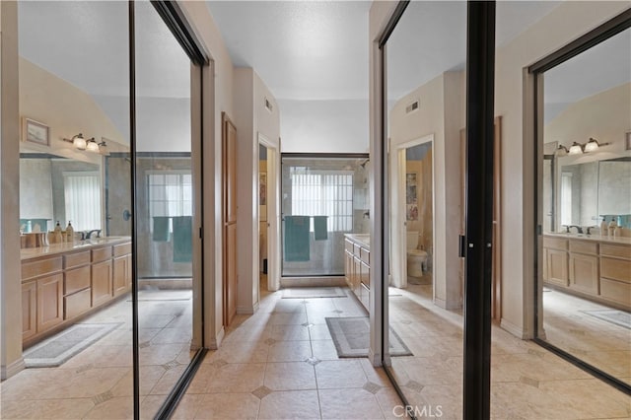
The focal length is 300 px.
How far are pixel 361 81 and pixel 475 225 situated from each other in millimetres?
2986

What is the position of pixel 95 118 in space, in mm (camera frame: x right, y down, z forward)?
(-841, -348, 1130)

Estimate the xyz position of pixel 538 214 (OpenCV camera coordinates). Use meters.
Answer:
(0.73, 0.01, 0.96)

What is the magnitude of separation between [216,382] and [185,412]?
308 millimetres

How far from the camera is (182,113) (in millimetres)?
2113

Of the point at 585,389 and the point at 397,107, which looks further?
the point at 397,107

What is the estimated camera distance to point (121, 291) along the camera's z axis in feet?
4.38

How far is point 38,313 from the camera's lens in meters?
0.84

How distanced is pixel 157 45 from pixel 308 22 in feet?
4.40

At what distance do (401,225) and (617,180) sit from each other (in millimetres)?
1337

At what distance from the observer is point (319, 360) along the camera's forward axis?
7.73ft

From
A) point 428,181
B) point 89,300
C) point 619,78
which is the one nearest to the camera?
point 619,78

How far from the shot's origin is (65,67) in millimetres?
950

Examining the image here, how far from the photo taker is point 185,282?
2148 mm

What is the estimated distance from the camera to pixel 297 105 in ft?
14.5

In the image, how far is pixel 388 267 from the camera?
2205 mm

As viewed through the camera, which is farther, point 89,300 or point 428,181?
point 428,181

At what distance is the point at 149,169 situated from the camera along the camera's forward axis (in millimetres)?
1663

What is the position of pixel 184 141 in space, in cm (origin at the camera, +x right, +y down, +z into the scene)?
(-96, -50, 217)

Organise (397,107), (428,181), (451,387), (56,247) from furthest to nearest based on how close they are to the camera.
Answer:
(397,107), (428,181), (451,387), (56,247)

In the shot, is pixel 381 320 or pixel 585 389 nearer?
pixel 585 389

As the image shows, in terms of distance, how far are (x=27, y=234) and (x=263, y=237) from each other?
4808 millimetres

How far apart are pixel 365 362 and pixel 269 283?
241cm
